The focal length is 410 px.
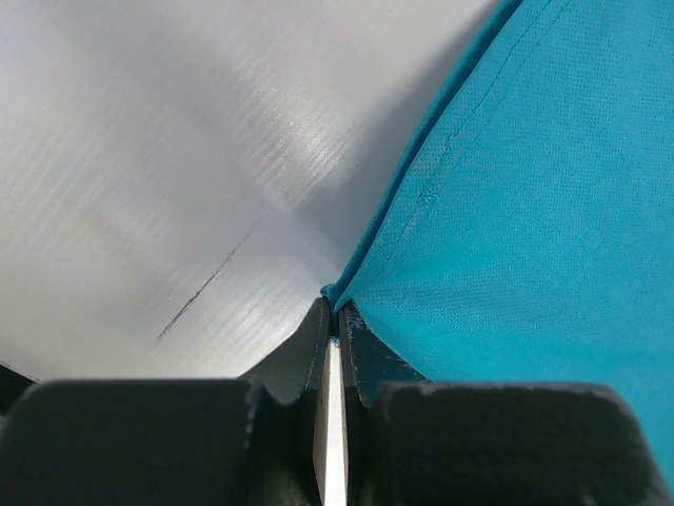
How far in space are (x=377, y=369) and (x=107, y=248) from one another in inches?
4.56

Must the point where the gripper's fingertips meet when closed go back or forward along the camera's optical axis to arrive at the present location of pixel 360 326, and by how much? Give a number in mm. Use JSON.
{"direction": "back", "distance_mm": 36}

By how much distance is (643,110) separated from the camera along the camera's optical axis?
6.10 inches

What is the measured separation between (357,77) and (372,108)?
1.2 centimetres

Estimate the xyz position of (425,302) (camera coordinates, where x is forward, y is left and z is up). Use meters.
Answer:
(0.167, -0.036, -0.017)

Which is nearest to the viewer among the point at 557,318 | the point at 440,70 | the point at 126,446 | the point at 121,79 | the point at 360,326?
the point at 126,446

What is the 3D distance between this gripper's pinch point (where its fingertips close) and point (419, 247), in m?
0.041

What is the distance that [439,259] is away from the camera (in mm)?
162

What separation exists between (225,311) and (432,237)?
0.285 feet

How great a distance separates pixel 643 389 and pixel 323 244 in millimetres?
167

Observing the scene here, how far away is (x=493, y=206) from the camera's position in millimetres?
160

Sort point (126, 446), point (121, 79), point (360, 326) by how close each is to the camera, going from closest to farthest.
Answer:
point (126, 446)
point (360, 326)
point (121, 79)

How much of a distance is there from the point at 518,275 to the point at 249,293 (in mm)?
110

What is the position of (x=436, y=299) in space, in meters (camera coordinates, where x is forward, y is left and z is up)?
(0.167, -0.040, -0.016)

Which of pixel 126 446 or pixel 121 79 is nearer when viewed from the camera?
pixel 126 446

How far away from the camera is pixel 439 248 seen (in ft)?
0.527

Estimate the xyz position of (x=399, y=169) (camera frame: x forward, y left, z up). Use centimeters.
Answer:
(16.0, -2.5, 3.4)

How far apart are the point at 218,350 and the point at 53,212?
0.079 metres

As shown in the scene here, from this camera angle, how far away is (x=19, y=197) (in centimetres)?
13.9

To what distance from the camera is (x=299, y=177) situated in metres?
0.157

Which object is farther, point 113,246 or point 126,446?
point 113,246

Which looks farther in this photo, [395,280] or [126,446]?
[395,280]

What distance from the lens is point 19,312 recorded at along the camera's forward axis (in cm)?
15.2

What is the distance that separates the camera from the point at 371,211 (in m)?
0.168

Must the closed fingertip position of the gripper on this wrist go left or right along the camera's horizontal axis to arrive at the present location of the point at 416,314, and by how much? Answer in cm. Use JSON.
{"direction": "right", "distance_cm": 3.4}

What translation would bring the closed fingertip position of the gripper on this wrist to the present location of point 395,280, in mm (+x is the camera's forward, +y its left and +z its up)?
(14, -25, 8)

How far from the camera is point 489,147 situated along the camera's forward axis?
154 mm
